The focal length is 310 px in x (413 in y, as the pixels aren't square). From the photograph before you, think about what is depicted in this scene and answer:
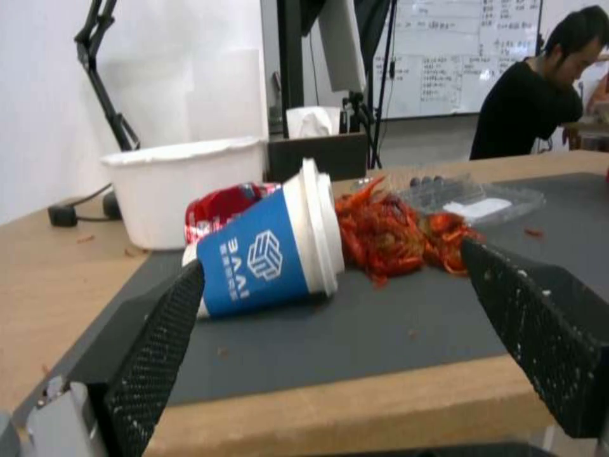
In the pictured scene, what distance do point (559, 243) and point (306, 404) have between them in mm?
316

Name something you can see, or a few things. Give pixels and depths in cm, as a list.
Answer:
- red wrapper [218, 205]: 31.5 cm
- blue-white paper cup [269, 251]: 22.4 cm

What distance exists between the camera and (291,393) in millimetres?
177

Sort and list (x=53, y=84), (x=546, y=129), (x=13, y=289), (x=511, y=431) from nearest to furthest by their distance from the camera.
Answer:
(x=511, y=431)
(x=13, y=289)
(x=53, y=84)
(x=546, y=129)

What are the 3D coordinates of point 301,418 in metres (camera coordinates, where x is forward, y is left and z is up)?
(0.162, 0.002, -0.073)

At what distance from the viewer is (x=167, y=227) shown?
37.0 centimetres

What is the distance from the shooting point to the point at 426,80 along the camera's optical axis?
8.107 feet

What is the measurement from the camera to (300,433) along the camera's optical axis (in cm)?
15.9

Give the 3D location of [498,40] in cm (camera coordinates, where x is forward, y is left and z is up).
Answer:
(244.9, -156.6, 116.8)

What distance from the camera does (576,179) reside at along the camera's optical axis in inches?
21.83

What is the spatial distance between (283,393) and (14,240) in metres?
0.55

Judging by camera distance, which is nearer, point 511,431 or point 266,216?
point 511,431

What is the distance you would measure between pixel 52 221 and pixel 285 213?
53.3cm

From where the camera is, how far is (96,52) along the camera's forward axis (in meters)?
0.60

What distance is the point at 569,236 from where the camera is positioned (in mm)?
334

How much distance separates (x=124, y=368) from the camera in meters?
0.07

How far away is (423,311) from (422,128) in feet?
9.08

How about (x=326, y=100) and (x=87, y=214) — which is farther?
(x=326, y=100)
